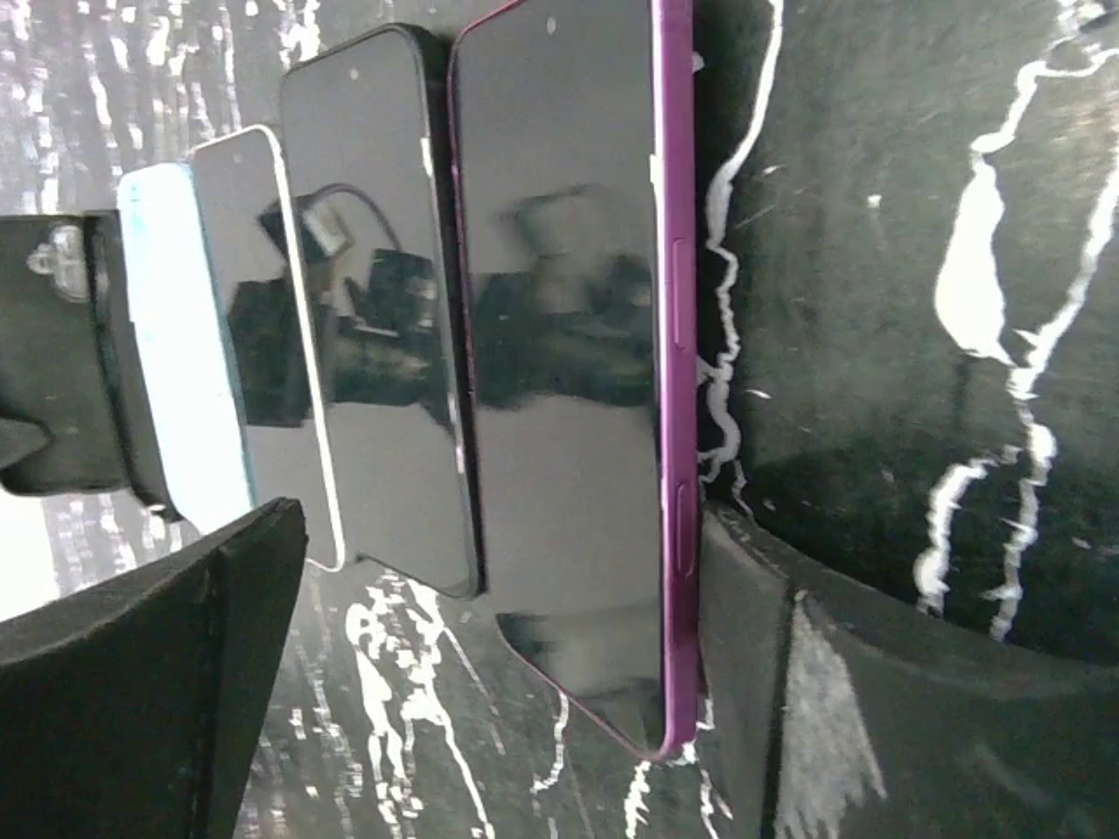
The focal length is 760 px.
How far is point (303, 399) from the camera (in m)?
0.251
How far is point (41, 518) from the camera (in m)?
0.709
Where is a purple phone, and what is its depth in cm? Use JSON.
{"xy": [570, 70], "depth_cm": 13.8}
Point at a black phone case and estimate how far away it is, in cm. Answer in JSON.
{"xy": [20, 257], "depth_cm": 38.6}
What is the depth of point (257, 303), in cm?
25.8
